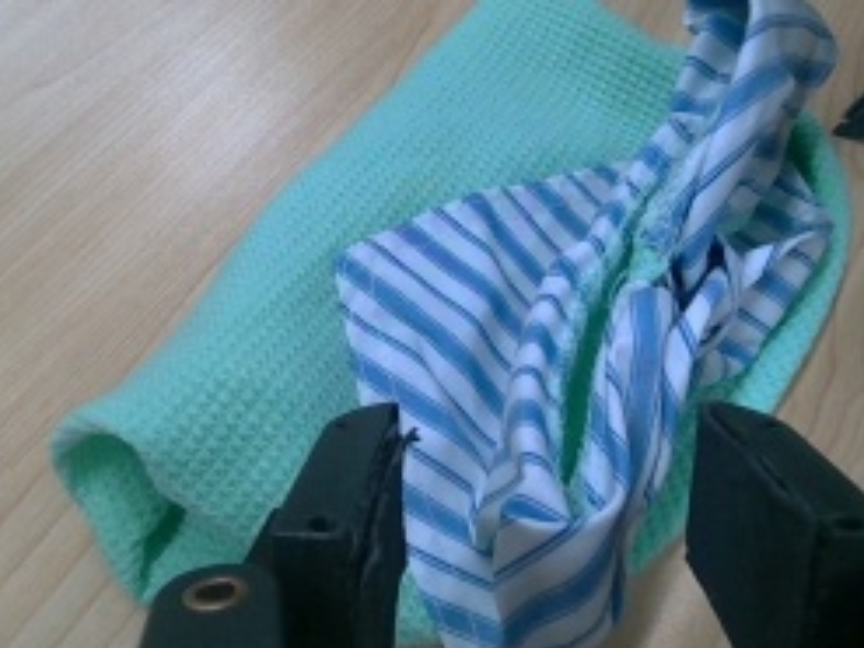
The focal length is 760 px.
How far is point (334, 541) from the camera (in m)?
0.072
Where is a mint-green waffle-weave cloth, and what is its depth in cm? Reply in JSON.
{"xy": [533, 99], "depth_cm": 19.1}
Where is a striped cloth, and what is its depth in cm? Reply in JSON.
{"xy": [585, 288], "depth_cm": 16.1}
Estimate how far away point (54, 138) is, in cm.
21.7
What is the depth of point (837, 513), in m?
0.073
